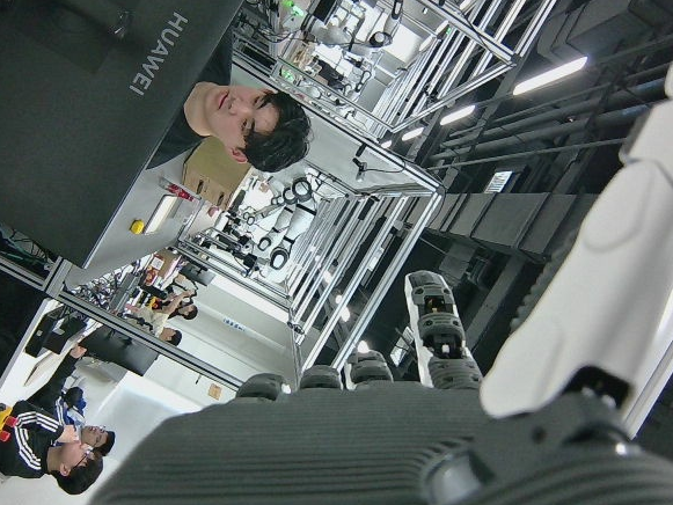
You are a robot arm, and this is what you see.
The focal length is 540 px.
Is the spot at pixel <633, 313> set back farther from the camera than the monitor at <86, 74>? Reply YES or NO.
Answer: NO
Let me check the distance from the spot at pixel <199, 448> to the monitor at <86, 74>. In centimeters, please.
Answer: 63.2 centimeters
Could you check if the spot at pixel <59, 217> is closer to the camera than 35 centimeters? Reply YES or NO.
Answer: NO
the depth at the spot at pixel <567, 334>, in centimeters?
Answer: 10.8 centimeters
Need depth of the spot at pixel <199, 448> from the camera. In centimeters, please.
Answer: 11.1 centimeters
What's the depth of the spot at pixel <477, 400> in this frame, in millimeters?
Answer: 132 millimeters
